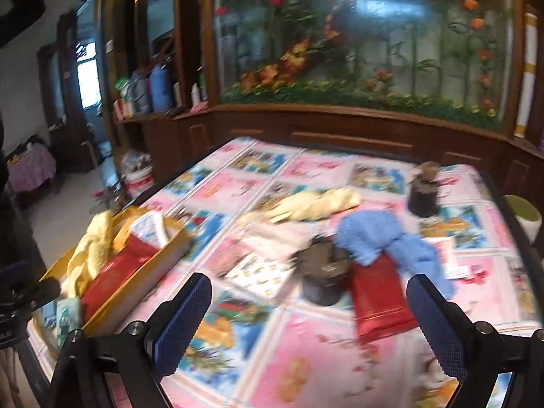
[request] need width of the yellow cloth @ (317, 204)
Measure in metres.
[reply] Somewhere near 0.049 metres.
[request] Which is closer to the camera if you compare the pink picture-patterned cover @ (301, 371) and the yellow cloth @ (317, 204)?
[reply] the pink picture-patterned cover
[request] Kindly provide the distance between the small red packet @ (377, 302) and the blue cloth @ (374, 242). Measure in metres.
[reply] It's about 0.077 metres.
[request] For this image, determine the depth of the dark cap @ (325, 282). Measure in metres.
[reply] I'd say 0.247 metres.
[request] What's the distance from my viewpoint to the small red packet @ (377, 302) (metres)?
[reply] 0.253 metres.
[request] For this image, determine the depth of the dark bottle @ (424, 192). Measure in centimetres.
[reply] Around 38.7 centimetres.
